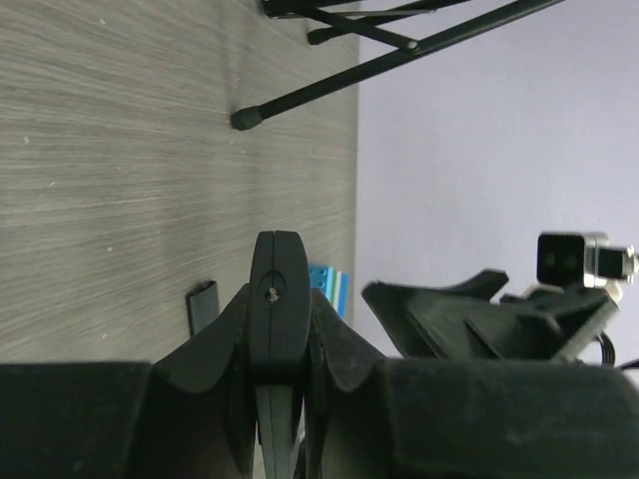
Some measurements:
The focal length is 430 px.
(1) Please tell me the depth of the point at (522, 289) as seen from the camera.
Solution: 761 millimeters
(2) Determine whether the point at (454, 305) or the point at (615, 445) is closer to the camera.
Solution: the point at (615, 445)
(3) Which one is more in the foreground, the point at (272, 75) or the point at (589, 36)?
Solution: the point at (272, 75)
(4) What's the camera depth reading for the point at (370, 218)?
Solution: 813 millimeters
(5) Can you tell how far the point at (546, 355) is from the camera?
Solution: 256 millimeters
